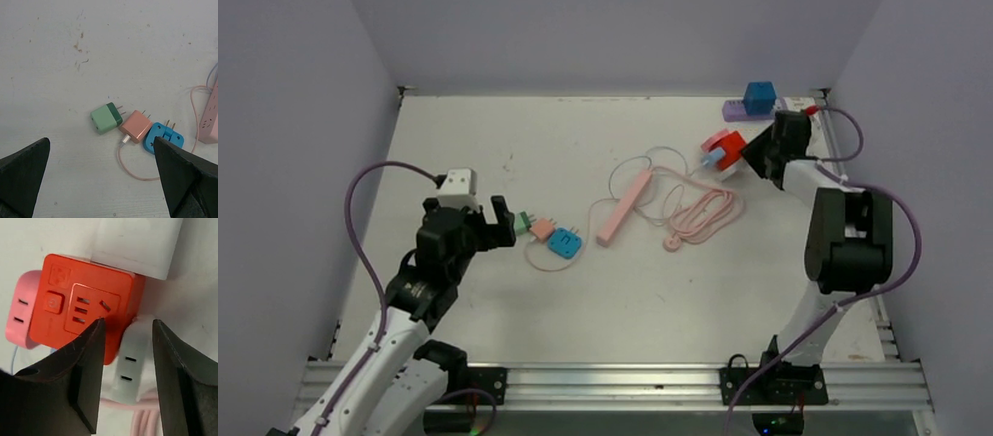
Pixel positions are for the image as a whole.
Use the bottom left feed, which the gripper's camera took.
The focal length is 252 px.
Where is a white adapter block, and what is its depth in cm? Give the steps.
Location: (138, 234)
Endpoints: (101, 218), (177, 239)
Size in pixels = sqrt((177 - 101)^2 + (239 - 218)^2) = 79 px
True size: about 4.9 cm
Distance from the camera = focal length * true size / size in pixels = 252 * 4.9 / 79 = 15.6 cm
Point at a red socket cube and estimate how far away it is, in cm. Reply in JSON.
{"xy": [90, 305], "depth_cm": 14.6}
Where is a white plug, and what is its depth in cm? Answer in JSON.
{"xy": [132, 363], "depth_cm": 15.0}
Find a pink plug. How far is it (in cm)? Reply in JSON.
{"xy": [22, 320], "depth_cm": 16.5}
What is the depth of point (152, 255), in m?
0.150
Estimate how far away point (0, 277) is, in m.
0.323
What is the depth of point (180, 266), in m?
0.193
